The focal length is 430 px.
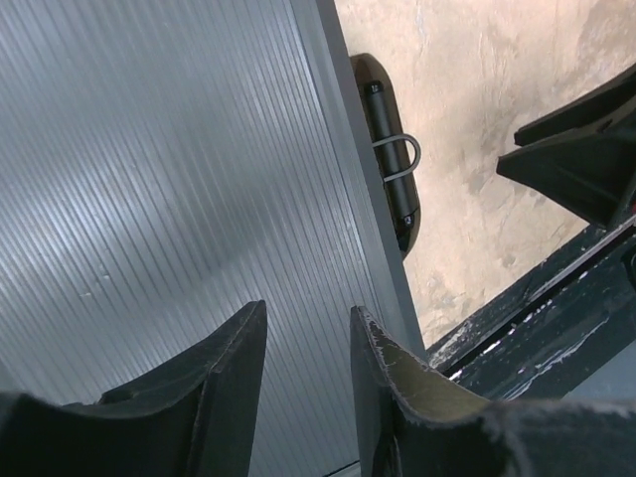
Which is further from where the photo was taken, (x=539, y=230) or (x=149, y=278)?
(x=539, y=230)

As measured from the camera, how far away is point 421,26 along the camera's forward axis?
298mm

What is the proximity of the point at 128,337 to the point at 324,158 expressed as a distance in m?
0.121

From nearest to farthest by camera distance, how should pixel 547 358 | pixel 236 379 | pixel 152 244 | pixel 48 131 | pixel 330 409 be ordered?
pixel 236 379, pixel 48 131, pixel 152 244, pixel 330 409, pixel 547 358

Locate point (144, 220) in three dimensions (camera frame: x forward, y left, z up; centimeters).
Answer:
(18.5, 7.4, 0.8)

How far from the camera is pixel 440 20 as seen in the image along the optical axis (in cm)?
30.0

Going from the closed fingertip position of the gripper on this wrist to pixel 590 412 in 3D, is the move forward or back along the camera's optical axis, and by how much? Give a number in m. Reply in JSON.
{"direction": "back", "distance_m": 0.116}

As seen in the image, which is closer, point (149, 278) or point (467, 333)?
point (149, 278)

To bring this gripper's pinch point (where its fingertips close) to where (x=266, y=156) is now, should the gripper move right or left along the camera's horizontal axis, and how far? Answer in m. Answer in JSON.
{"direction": "left", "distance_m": 0.019}

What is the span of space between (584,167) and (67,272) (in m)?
0.275

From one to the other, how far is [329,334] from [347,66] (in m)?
0.132

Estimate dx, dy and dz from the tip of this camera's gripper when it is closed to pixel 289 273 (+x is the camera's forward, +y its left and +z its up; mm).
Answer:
(61, 10, 8)

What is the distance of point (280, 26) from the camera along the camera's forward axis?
0.581 feet

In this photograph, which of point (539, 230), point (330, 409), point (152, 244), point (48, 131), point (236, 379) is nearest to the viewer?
point (236, 379)

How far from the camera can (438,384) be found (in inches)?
3.13

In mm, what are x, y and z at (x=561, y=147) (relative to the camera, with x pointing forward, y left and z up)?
(247, -144, 53)

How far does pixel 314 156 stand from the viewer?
0.196 meters

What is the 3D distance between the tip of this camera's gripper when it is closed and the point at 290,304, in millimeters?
67

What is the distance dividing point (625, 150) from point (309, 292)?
184 millimetres

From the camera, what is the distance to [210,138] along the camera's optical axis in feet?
0.598

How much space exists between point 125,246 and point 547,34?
33.8cm

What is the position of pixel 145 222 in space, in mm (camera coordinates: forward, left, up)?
(186, 74, 7)

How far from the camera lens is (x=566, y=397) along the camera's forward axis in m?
0.431

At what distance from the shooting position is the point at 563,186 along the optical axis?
10.34 inches

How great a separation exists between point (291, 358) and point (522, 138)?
0.729ft

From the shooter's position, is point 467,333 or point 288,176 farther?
point 467,333

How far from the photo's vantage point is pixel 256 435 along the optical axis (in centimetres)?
23.0
